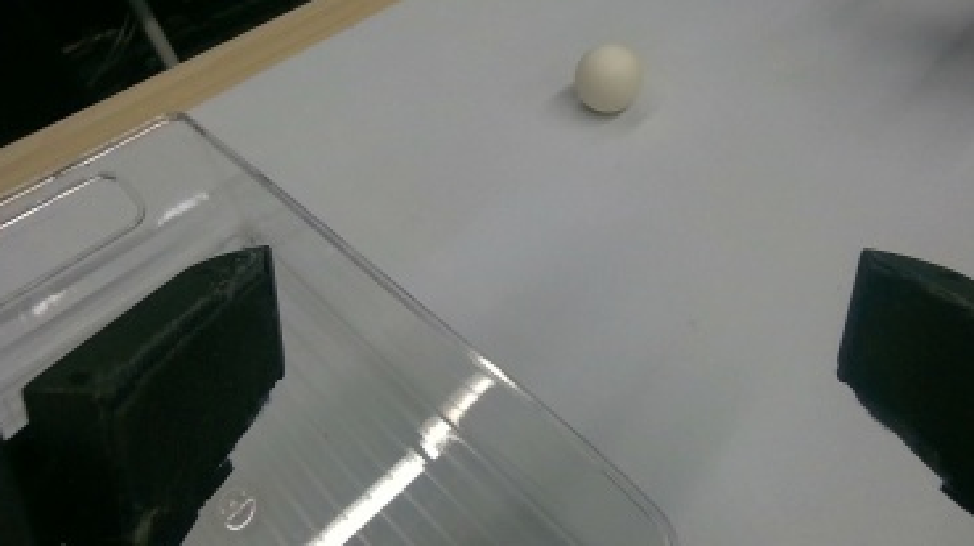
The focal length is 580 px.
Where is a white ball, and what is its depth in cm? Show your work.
Pixel: (608, 69)
Endpoints: (576, 79), (642, 79)
Size in the image = 642 − 576 = 66 px
True size ≈ 3.9 cm
Distance = focal length × true size ÷ size in the image = 580 × 3.9 ÷ 66 = 34.3 cm
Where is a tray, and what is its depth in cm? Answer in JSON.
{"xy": [402, 449], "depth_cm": 23.1}
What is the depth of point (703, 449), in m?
0.227
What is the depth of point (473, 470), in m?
0.225
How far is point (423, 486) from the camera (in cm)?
22.1
